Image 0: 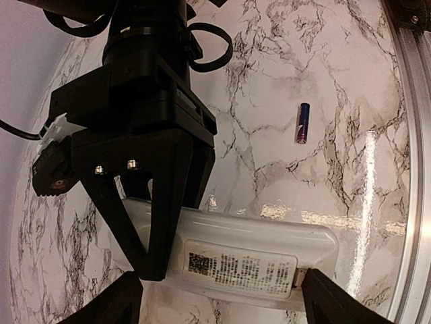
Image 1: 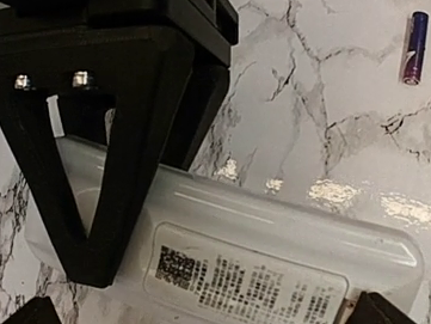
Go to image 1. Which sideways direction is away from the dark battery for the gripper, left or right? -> left
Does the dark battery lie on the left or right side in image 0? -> right
